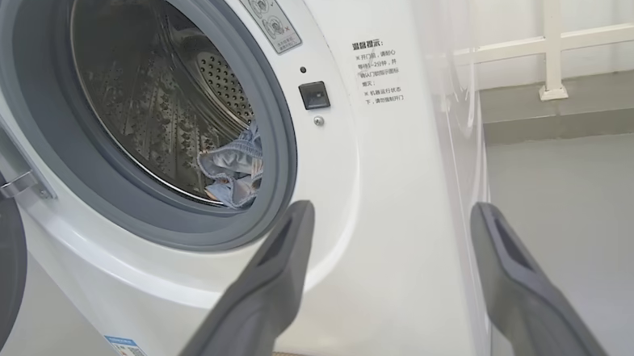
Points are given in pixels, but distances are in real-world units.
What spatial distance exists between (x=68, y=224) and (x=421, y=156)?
0.486 metres

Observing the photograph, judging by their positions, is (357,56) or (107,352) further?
(107,352)

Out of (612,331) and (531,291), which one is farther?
(612,331)

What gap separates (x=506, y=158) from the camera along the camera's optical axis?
3.282 ft

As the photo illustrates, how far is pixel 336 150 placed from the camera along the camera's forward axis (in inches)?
13.74

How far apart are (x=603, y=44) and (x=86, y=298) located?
1.354 m

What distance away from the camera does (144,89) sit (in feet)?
2.463

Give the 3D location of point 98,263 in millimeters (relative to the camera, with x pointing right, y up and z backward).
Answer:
(-284, -113, -563)

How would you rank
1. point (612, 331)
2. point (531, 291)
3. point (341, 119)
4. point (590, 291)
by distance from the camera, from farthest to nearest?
1. point (590, 291)
2. point (612, 331)
3. point (341, 119)
4. point (531, 291)

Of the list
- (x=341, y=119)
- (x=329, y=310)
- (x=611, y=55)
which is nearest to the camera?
(x=341, y=119)

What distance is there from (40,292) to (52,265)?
0.691 m

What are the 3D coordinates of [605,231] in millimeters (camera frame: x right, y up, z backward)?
(553, -103, -684)

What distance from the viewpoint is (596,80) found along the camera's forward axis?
107.0cm

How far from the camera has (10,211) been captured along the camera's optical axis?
517 millimetres

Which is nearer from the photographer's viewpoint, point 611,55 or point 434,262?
point 434,262

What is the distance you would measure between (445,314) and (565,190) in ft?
2.029

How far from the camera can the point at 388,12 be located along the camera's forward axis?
254 mm

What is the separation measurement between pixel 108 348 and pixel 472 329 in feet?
2.520

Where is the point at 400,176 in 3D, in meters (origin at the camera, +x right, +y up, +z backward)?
(0.068, 0.001, -0.317)

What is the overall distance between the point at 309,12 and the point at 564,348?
263 mm

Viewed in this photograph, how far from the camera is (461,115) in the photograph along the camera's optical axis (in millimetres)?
415

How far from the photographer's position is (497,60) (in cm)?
113.1

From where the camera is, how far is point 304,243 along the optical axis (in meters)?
0.098
